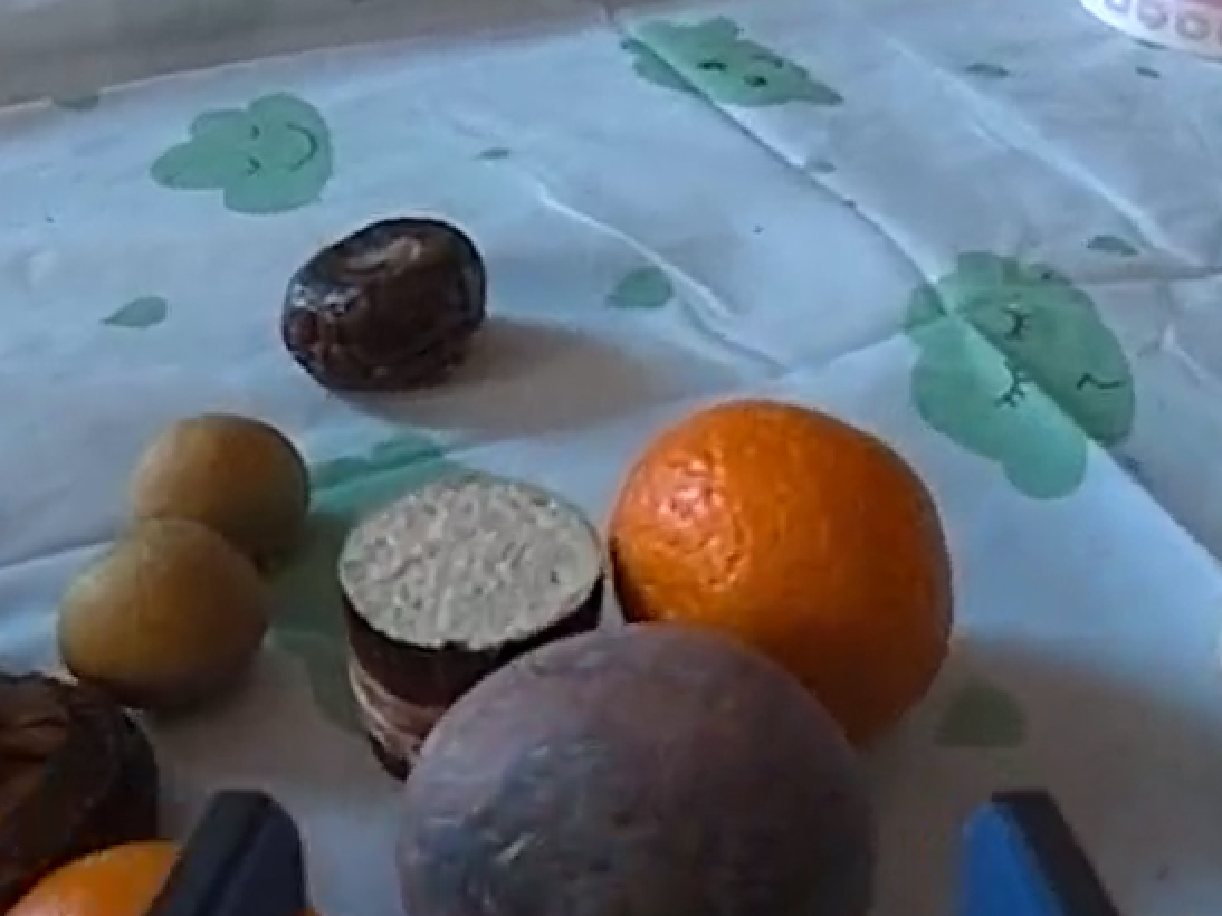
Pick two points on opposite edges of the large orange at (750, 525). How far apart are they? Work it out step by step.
Real span ≈ 4.5 cm
Edges: (638, 461), (950, 639)
Span in the image = √((950 − 638)² + (639 − 461)²) = 359 px
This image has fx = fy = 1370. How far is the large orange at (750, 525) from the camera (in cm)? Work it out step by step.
Depth = focal length × real span ÷ span in the image = 1370 × 4.5 ÷ 359 = 17.2 cm
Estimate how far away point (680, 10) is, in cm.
38.4
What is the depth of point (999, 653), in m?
0.194
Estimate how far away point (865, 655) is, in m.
0.161
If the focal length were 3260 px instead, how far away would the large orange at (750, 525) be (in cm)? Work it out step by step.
Depth = focal length × real span ÷ span in the image = 3260 × 4.5 ÷ 359 = 40.9 cm
